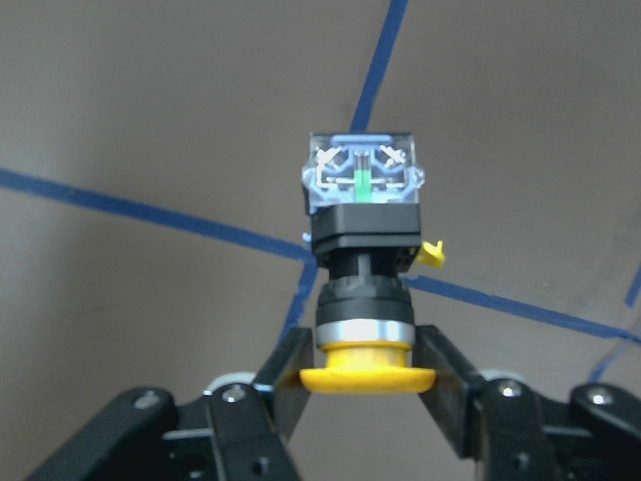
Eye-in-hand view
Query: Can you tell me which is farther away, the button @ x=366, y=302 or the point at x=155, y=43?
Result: point at x=155, y=43
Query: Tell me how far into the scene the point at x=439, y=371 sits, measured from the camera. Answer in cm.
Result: 12.5
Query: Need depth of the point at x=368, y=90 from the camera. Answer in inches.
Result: 10.8
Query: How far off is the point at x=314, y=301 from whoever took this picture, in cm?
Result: 29.5
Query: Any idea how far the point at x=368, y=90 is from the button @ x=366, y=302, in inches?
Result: 7.0
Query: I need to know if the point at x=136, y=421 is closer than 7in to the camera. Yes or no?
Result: yes
